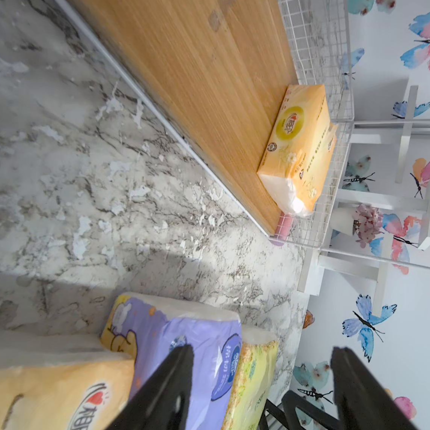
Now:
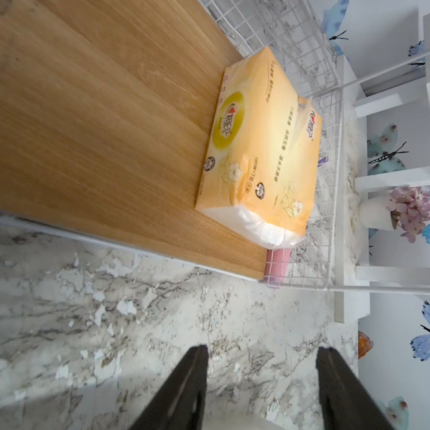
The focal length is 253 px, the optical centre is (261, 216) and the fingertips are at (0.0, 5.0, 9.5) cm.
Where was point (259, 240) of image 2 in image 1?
[288, 206]
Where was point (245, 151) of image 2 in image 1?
[301, 147]
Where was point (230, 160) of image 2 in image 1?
[289, 149]
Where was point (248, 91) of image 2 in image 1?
[307, 109]
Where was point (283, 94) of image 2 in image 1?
[324, 118]
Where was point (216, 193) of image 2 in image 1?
[275, 167]
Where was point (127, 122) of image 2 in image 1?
[243, 107]
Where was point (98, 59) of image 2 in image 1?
[241, 65]
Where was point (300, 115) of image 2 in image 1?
[328, 133]
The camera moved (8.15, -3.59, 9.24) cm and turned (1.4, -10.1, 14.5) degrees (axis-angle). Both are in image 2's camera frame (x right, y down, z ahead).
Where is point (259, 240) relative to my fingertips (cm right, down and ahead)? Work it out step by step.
In image 1: (288, 206)
Lens distortion: small
Corrected for the turn = (288, 206) rotated by (-1.4, 10.1, -14.5) degrees = (331, 199)
Parallax in x = 331 - 259 = 72 px
Pixels from centre = 331 - 261 = 70 px
Depth = (focal length × move right - pixels from centre × move ahead) / parallax = (253 × 8.15 - 70 × 9.24) / 72 = (2061.95 - 646.8) / 72 = 1415.15 / 72 = 19.7 cm
Right of the camera = (x - centre x) × depth / focal length = (259 - 261) × 19.7 / 253 = -0.2 cm
Down from the camera = (y - centre y) × depth / focal length = (240 - 216) × 19.7 / 253 = 1.9 cm
From the fingertips = (right, down, depth) - fingertips = (-0.2, 1.9, 19.7) - (0.0, 5.0, 9.5) = (-0.2, -3.1, 10.2) cm
Between the fingers? no
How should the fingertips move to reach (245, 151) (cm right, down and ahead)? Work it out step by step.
In image 1: (301, 147)
Lens distortion: small
Corrected for the turn = (301, 147) rotated by (-1.4, 10.1, -14.5) degrees = (329, 137)
Parallax in x = 329 - 245 = 84 px
Pixels from centre = 329 - 261 = 68 px
Depth = (focal length × move right - pixels from centre × move ahead) / parallax = (253 × 8.15 - 68 × 9.24) / 84 = (2061.95 - 628.32) / 84 = 1433.63 / 84 = 17.1 cm
Right of the camera ≈ -1.1 cm
Down from the camera ≈ -4.1 cm
From the fingertips = (right, down, depth) - fingertips = (-1.1, -4.1, 17.1) - (0.0, 5.0, 9.5) = (-1.1, -9.1, 7.6) cm
Between the fingers? no
